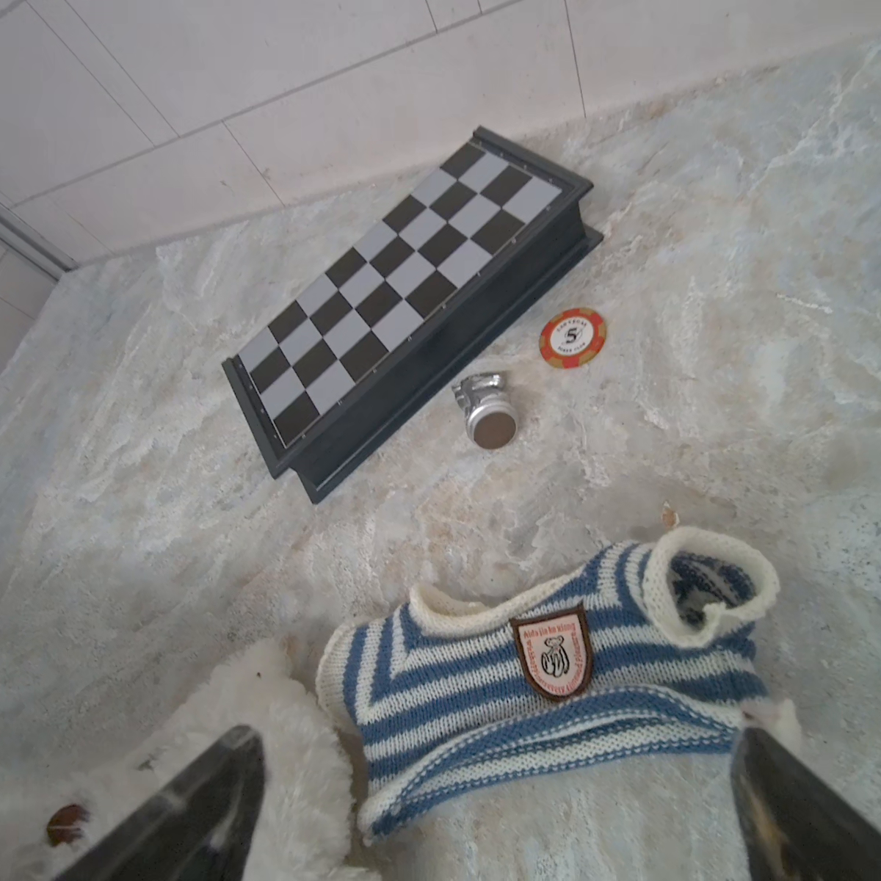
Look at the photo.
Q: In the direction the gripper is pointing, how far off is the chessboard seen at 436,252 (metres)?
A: 0.288 metres.
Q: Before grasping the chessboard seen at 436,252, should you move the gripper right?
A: No.
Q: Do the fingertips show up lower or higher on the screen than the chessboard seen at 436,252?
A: Lower.
